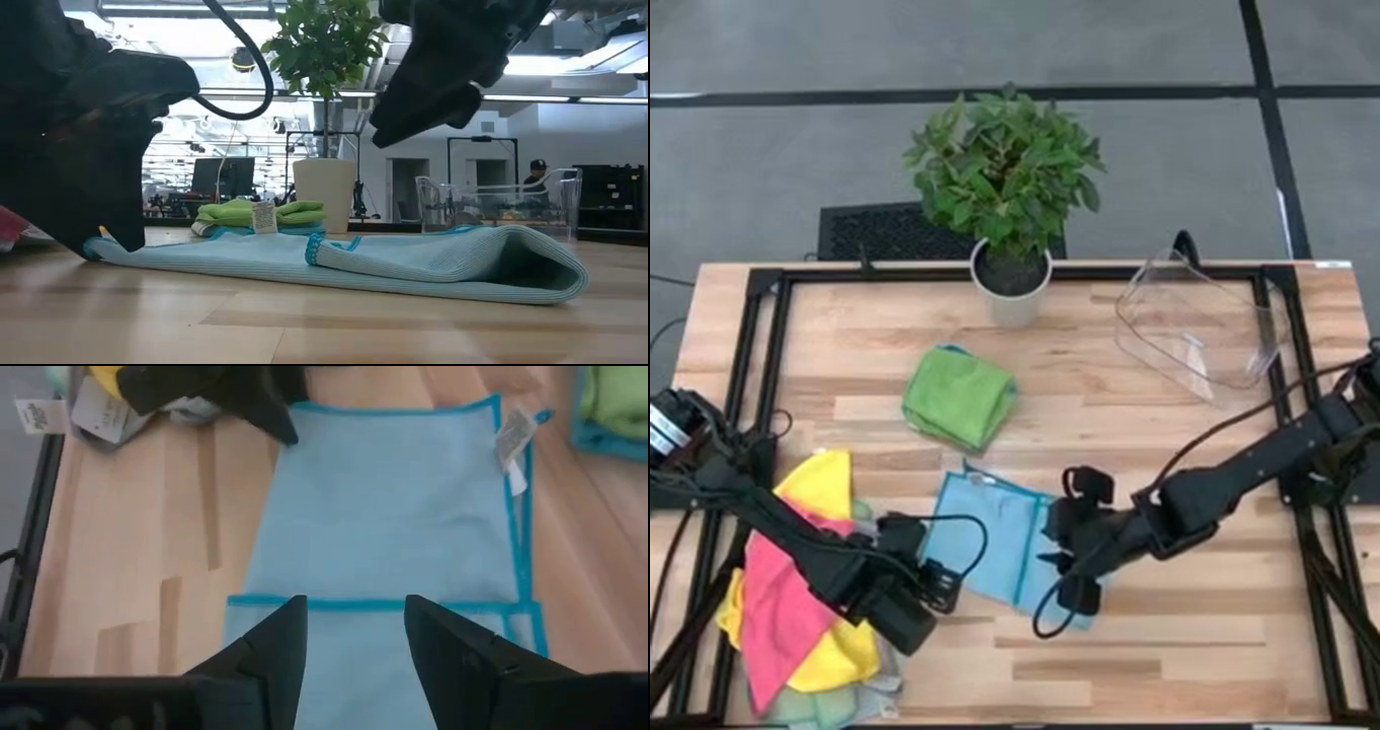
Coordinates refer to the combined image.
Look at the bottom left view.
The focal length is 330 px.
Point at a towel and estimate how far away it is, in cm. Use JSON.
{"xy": [385, 508], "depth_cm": 22.5}
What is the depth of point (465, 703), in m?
0.071
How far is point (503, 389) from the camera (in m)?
0.254
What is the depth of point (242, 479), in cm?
25.1
